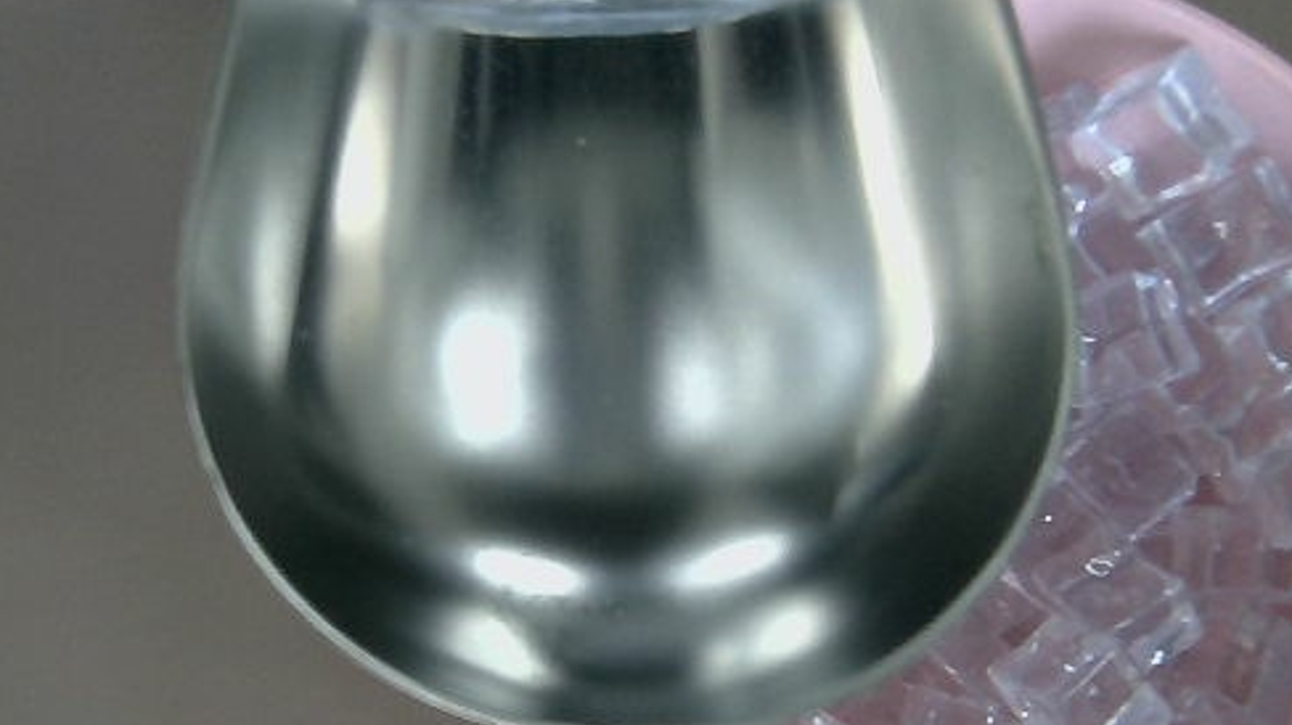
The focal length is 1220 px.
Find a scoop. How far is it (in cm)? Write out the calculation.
Position in the image: (623, 300)
Edge pixels: (242, 535), (1010, 535)
Span in the image = 1010 - 242 = 768 px
Physical span ~ 8.2 cm
Depth = focal length * physical span / span in the image = 1220 * 8.2 / 768 = 13.0 cm
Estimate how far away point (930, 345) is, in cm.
13.8
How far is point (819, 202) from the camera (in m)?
0.144
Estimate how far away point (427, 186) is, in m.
0.148
